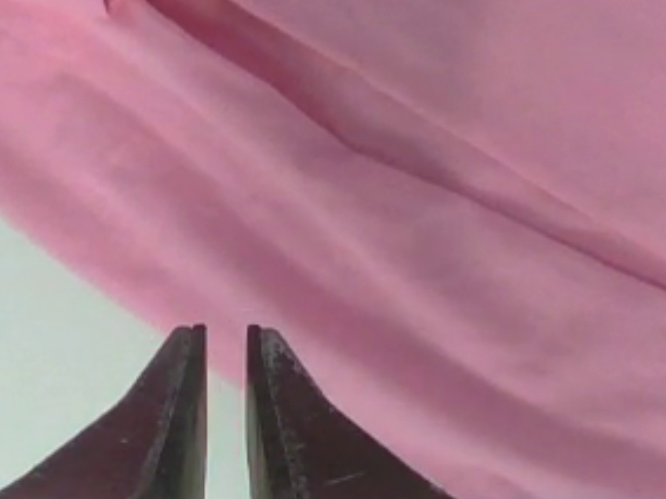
How far away from the viewer does the point at (x=405, y=184) sit? A rough figure will do. Tell me briefly. -> Maybe 0.29 m.
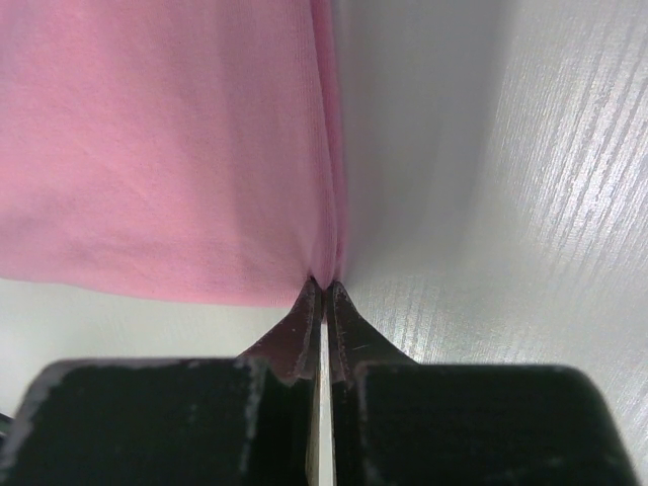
How far away from the viewer does the point at (x=520, y=207) sit? A rough figure will do. Tell me briefly. -> Maybe 0.12 m.
